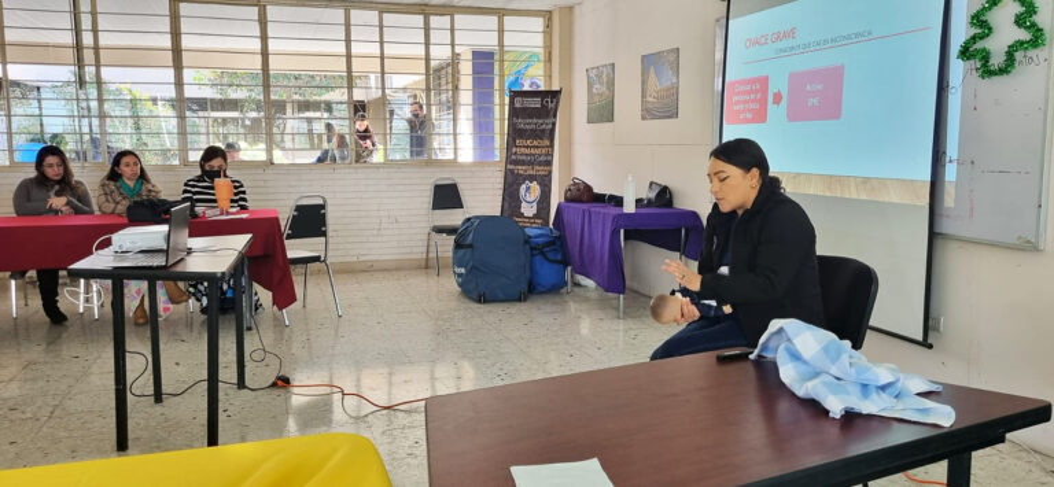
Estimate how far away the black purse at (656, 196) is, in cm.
532.8
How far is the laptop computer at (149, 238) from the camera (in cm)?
277.9
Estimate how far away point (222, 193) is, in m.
4.531
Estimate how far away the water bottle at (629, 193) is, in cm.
514.8
